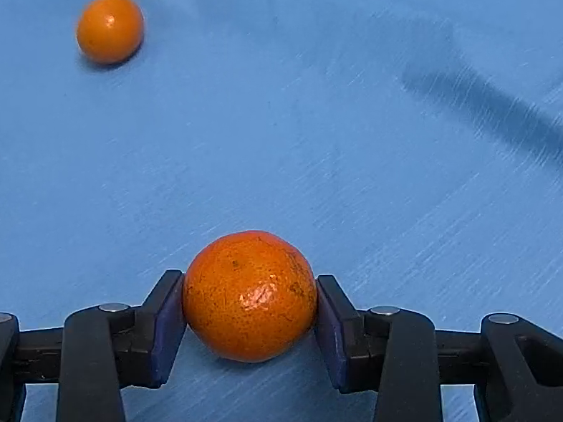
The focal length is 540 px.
Prompt: Where along the depth axis is the big orange seen at (249,286), counting from the camera in cm? Roughly is fine. Tell me briefly.
Response: 12 cm from the camera.

Prompt: Across, is the big orange seen at (249,286) bigger than 5 cm? Write 1 for yes and 0 for no.
Response: 0

